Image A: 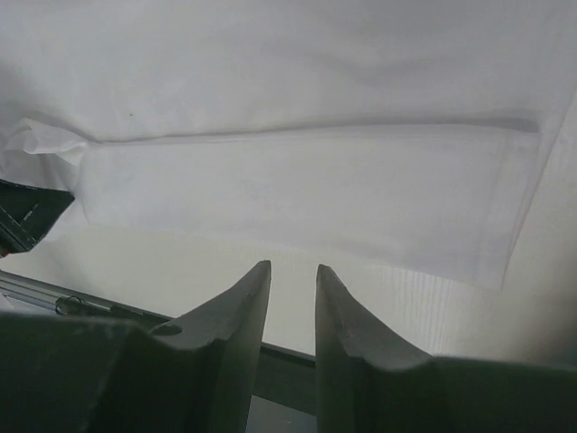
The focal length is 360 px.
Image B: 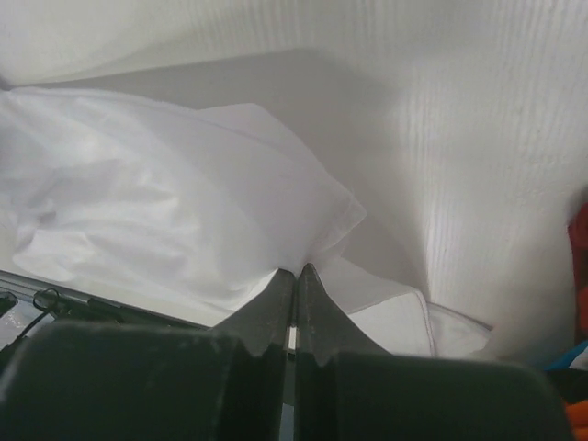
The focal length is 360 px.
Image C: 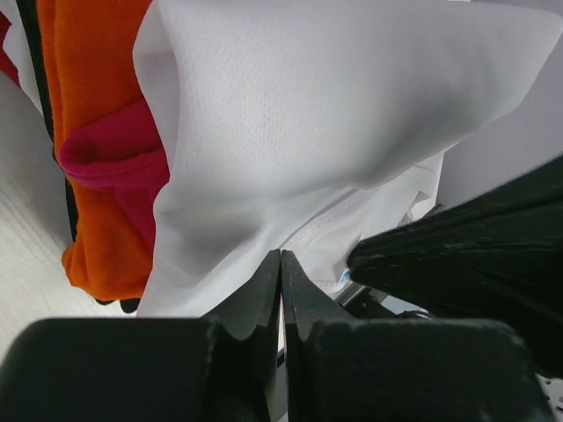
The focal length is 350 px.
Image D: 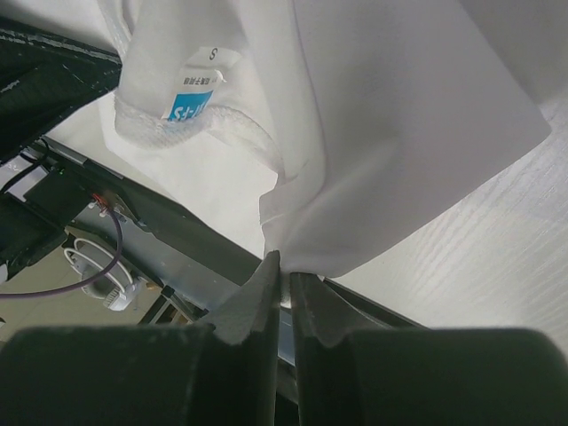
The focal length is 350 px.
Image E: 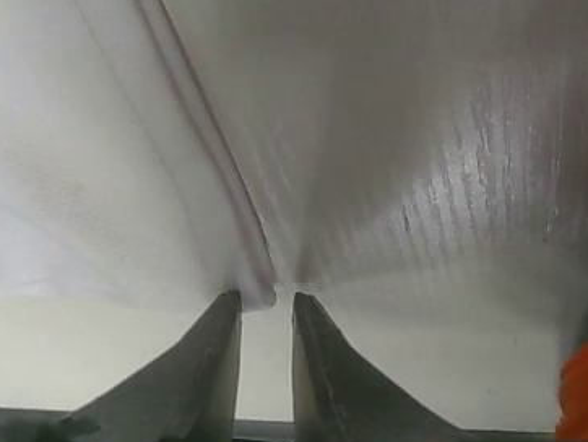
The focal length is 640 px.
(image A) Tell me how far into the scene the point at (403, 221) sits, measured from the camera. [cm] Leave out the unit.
27

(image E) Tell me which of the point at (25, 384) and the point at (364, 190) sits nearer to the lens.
point at (364, 190)

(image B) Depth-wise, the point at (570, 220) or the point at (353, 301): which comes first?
point at (570, 220)

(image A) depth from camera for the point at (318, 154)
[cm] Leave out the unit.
26

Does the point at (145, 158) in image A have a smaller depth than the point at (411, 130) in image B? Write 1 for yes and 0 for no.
0

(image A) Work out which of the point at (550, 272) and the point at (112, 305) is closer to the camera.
point at (550, 272)

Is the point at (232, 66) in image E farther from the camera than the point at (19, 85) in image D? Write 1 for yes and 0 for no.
0

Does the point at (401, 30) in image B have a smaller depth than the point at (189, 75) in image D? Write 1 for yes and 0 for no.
0

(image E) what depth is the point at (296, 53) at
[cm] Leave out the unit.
10

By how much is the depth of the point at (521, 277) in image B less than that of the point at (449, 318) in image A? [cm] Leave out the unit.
7

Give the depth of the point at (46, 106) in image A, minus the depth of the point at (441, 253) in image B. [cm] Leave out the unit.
6

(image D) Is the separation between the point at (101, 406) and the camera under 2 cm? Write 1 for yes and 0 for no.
0

